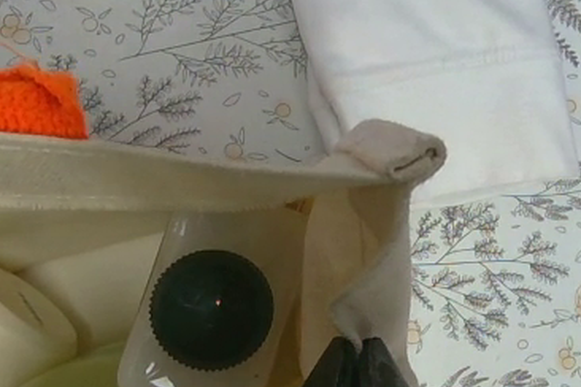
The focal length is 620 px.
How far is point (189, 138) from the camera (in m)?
0.35
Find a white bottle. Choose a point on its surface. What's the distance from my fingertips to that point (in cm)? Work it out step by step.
Where the fingertips would meet: at (358, 346), depth ~ 14.9 cm
White bottle: at (223, 289), depth ~ 18.1 cm
Forward = object depth - fingertip depth = 18.1 - 14.9 = 3.2 cm
Right of the fingertips ~ -3.9 cm
Down from the fingertips ~ -1.3 cm
Total distance = sqrt(forward**2 + right**2 + down**2) = sqrt(3.2**2 + (-3.9)**2 + (-1.3)**2) = 5.2 cm
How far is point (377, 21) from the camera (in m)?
0.34
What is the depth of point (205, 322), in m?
0.18
